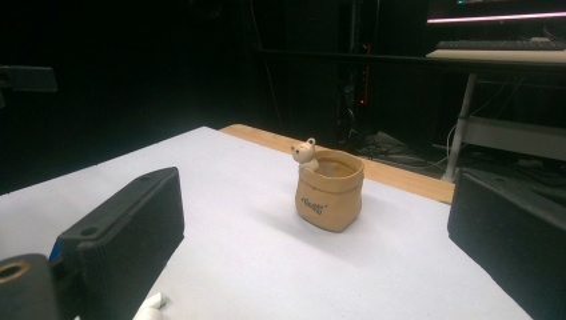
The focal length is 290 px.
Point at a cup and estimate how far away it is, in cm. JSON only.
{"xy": [329, 191], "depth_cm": 32.6}
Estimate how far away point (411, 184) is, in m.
0.469
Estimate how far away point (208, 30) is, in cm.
136.3
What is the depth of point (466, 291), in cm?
26.9
